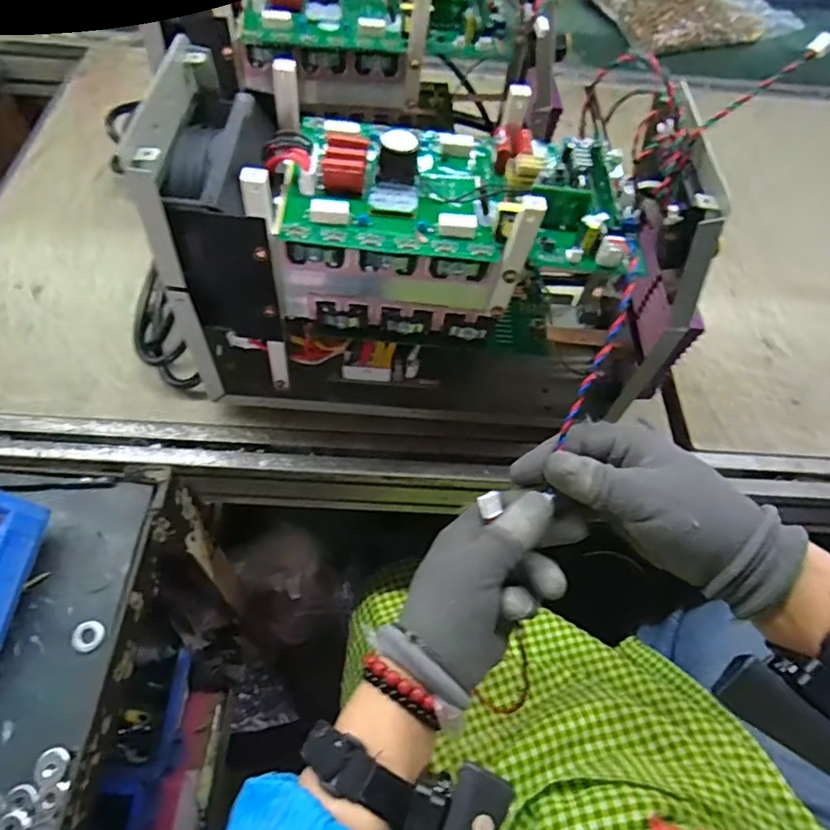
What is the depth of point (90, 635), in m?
0.390
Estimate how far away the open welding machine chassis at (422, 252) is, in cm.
44.1
